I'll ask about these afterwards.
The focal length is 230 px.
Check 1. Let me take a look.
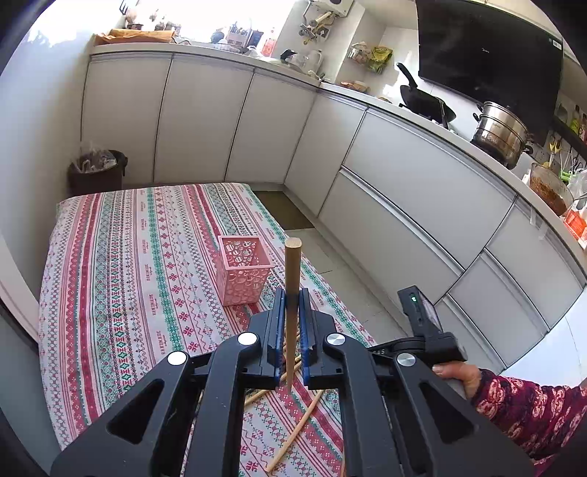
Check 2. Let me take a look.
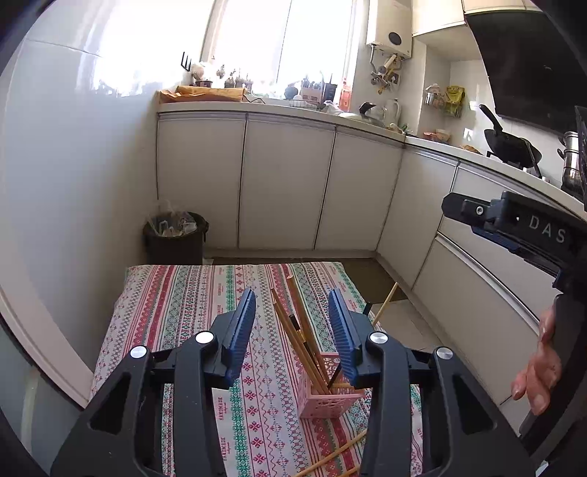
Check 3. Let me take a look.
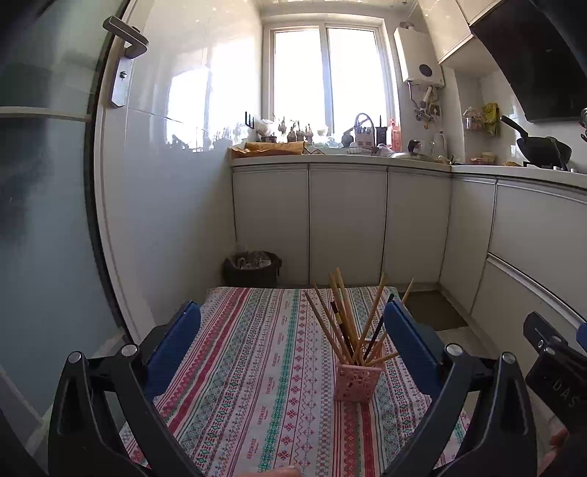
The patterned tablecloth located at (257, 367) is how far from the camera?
Roughly 40.3cm.
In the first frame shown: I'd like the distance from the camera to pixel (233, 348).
About 7.1cm from the camera.
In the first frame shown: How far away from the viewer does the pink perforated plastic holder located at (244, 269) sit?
I'd estimate 32.5cm.
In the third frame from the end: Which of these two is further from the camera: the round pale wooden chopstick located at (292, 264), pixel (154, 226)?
That would be pixel (154, 226).
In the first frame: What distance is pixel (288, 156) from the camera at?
The depth is 129.6cm.
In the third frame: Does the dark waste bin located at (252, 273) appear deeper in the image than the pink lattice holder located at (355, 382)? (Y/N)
Y.
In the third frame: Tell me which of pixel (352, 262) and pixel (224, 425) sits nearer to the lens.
Pretty sure it's pixel (224, 425).
